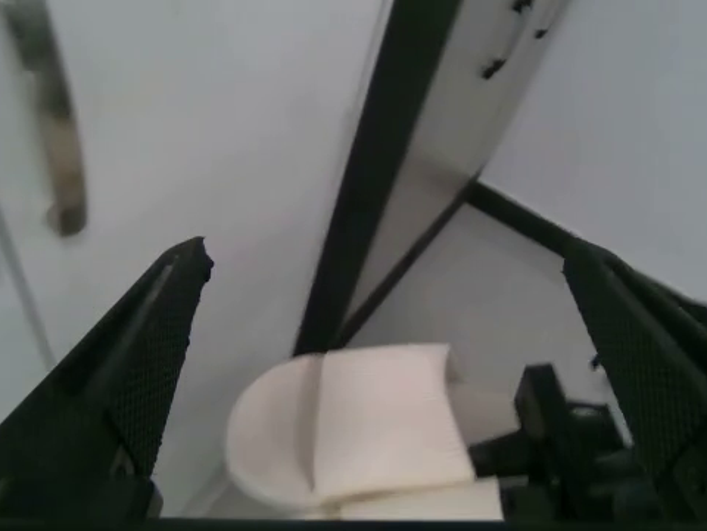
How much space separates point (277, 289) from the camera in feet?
1.66

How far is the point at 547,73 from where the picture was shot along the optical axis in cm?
112.4

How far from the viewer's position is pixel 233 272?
1.352ft

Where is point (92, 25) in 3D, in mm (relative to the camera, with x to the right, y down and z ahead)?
(-125, -114, 223)

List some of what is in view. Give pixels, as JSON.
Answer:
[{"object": "handles", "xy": [55, 120]}]

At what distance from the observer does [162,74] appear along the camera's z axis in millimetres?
268

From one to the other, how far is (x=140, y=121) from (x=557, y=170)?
46.00 inches

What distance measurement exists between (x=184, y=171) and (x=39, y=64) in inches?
4.66

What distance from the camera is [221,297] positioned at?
16.05 inches

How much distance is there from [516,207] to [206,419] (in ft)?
3.61

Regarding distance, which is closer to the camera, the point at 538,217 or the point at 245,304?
the point at 245,304

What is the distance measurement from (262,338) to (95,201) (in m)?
0.29

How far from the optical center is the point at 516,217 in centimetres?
135.5

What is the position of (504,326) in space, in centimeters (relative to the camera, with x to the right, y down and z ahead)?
(35.5, 14.6, 112.9)

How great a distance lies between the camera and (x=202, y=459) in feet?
1.65

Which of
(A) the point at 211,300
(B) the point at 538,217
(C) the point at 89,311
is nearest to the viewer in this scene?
(C) the point at 89,311

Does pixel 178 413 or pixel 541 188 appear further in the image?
pixel 541 188

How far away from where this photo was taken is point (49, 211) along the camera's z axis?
23.1 cm
